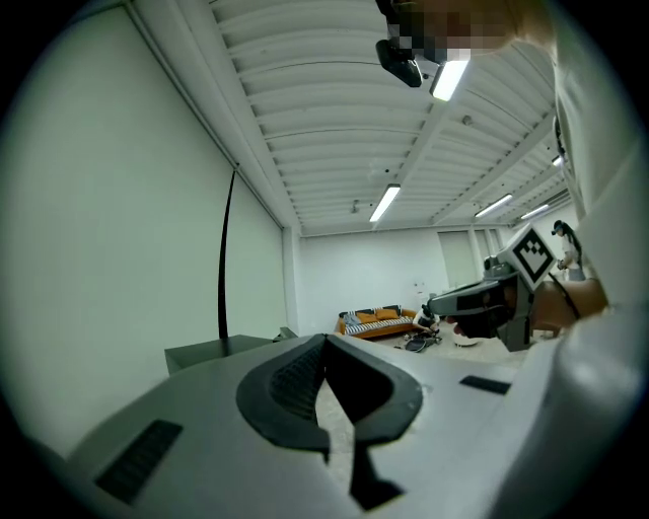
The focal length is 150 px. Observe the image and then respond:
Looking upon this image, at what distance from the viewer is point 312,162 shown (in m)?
1.947

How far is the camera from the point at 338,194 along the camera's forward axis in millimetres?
2797

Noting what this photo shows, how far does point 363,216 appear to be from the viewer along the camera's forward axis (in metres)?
3.854

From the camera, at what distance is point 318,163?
78.18 inches

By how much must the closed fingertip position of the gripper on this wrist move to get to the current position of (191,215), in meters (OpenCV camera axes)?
(-0.937, -0.361, 0.735)

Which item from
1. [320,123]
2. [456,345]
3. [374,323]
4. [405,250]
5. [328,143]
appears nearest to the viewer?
[320,123]

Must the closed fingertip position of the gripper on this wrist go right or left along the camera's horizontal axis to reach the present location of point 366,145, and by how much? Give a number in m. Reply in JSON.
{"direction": "right", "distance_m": 0.539}

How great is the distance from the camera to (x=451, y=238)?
4.368 m

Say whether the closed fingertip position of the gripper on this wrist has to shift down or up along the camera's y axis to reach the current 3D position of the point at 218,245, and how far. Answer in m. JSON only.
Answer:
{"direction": "up", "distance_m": 0.170}

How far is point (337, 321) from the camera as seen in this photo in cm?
378.5

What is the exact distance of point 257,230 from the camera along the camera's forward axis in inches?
76.93

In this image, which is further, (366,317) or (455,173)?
(366,317)

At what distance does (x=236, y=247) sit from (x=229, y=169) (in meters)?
0.832

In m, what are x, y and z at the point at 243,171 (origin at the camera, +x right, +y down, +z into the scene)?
(-0.952, -1.036, 1.539)

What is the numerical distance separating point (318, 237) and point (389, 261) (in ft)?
6.926

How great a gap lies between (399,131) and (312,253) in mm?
3300

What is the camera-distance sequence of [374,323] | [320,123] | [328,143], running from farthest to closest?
[374,323] > [328,143] > [320,123]

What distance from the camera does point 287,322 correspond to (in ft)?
9.263

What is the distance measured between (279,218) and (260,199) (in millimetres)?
766

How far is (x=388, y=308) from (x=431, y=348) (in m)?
1.633

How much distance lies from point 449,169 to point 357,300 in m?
3.546

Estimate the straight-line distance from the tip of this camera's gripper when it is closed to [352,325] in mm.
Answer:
3681

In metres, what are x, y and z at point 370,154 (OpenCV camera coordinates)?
(0.644, -1.479, 1.861)

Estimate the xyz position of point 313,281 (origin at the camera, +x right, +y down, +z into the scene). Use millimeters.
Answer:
(-287, 576, 3984)

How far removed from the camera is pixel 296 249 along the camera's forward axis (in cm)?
350.6

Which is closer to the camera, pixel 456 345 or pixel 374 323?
pixel 456 345

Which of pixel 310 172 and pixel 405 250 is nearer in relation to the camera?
pixel 310 172
